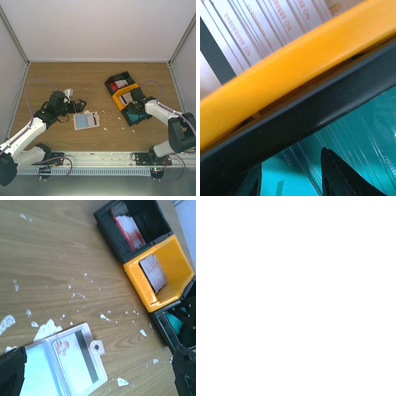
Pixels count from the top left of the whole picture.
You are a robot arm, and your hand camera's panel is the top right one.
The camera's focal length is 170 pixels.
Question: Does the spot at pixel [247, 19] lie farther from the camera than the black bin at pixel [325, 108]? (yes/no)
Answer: yes

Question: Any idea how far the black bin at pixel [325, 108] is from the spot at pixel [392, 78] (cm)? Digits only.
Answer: 2.0

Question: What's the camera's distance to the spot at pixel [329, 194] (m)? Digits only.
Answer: 0.083

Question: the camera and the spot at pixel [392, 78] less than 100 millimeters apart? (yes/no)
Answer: yes

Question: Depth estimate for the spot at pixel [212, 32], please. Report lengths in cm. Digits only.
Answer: 9.8

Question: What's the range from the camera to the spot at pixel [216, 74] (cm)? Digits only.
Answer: 10.1

